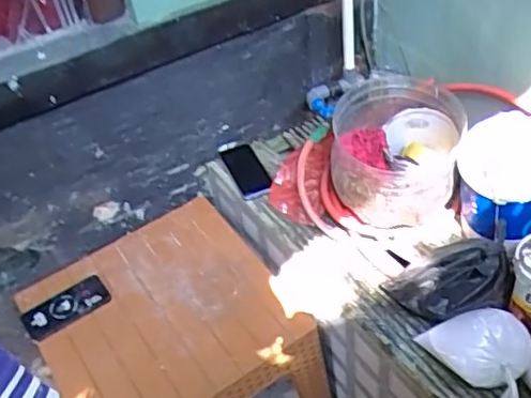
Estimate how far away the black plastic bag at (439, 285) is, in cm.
109.3
